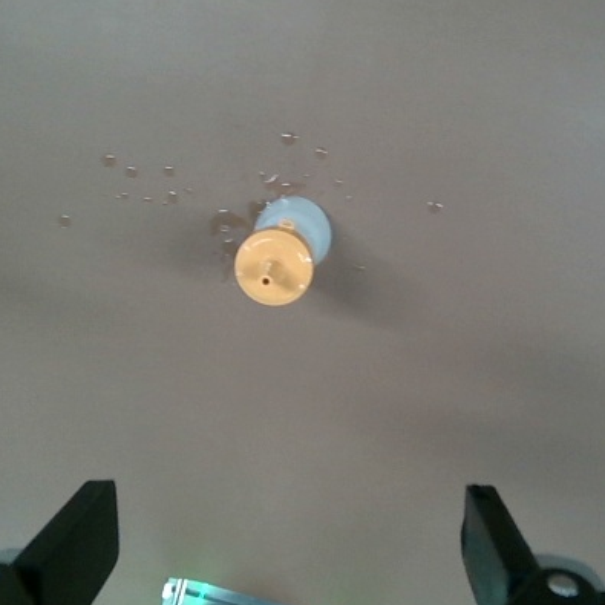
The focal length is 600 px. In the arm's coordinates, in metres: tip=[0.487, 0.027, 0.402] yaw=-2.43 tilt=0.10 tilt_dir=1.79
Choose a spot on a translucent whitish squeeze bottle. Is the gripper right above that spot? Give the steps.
Translucent whitish squeeze bottle: at (277, 256)
Where the gripper would land: (339, 256)
Gap right in the picture ≈ -0.036 m
Gap up in the picture ≈ 0.027 m
Picture right, in the arm's axes = (cos(yaw), sin(yaw)) = (cos(-2.43), sin(-2.43)) = (-0.757, -0.653)
Picture up, in the arm's axes = (-sin(yaw), cos(yaw)) = (0.653, -0.757)
Move = gap right × picture right + gap up × picture up = -0.036 × (-0.757, -0.653) + 0.027 × (0.653, -0.757) = (0.045, 0.003) m
New position = tip + move = (0.487, 0.027) + (0.045, 0.003) = (0.532, 0.030) m
Length of the move = √(0.045² + 0.003²) = 0.045 m
Lined up (within 0.02 m)? 0.045 ≥ 0.02, so no
